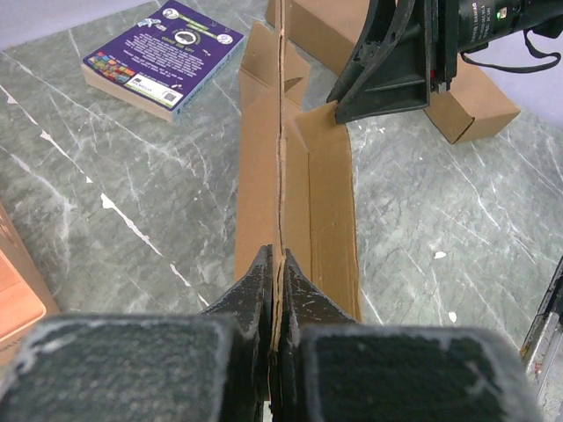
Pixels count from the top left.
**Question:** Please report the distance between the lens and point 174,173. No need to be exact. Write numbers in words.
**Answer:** Forty centimetres

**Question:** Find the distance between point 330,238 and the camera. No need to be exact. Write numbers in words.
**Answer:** Thirty-one centimetres

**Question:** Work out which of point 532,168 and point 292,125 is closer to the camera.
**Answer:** Point 292,125

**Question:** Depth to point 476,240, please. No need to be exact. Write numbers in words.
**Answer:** Forty-two centimetres

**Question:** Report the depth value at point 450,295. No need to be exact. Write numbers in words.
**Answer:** Thirty-seven centimetres

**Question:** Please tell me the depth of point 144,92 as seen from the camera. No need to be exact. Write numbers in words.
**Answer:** Forty-three centimetres

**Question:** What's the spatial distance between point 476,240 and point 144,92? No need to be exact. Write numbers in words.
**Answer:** Forty-five centimetres

